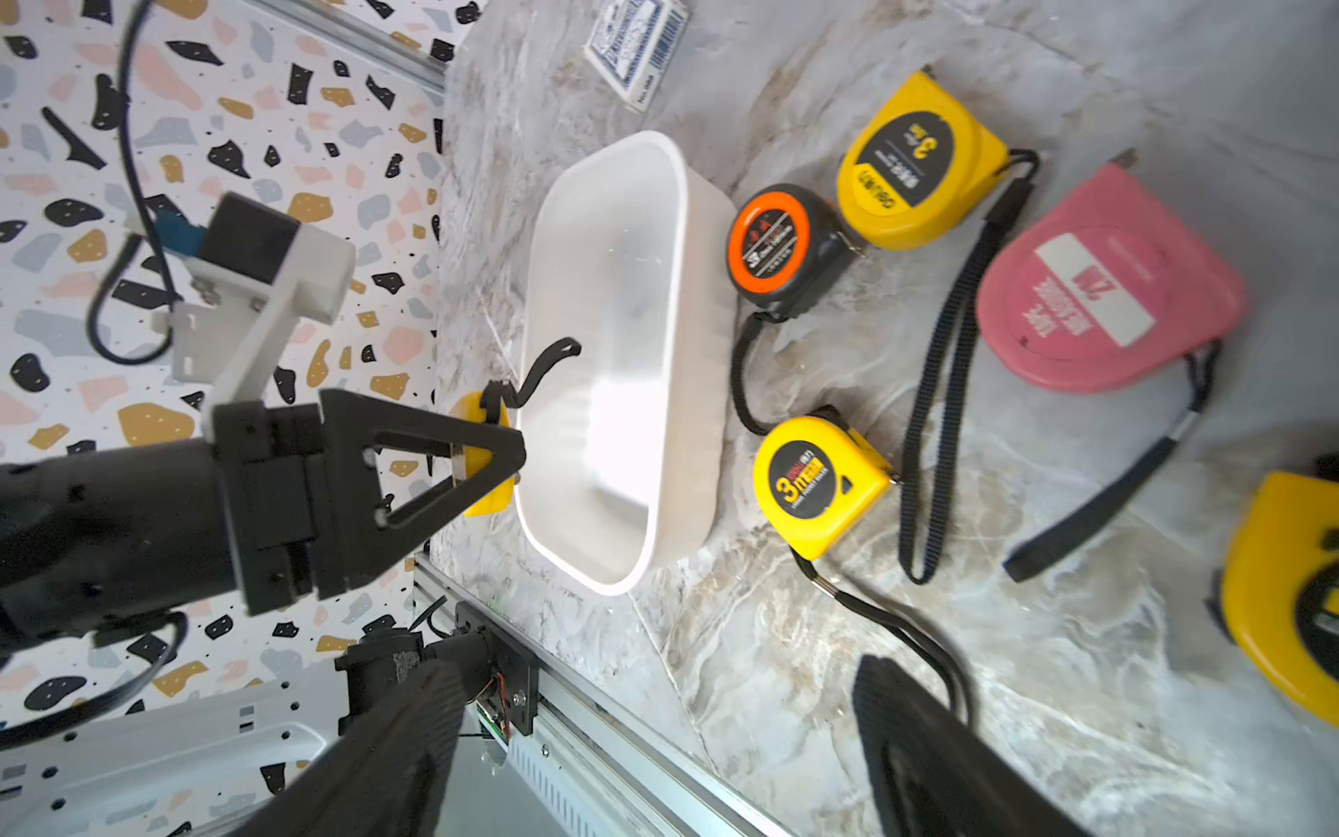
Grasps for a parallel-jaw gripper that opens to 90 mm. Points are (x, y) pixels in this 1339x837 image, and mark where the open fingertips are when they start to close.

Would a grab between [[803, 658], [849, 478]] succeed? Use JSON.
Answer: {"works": false, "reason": "finger_hits_object"}

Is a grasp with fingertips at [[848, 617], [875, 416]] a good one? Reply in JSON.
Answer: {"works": true}

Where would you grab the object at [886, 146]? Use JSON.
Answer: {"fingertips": [[784, 547], [868, 418]]}

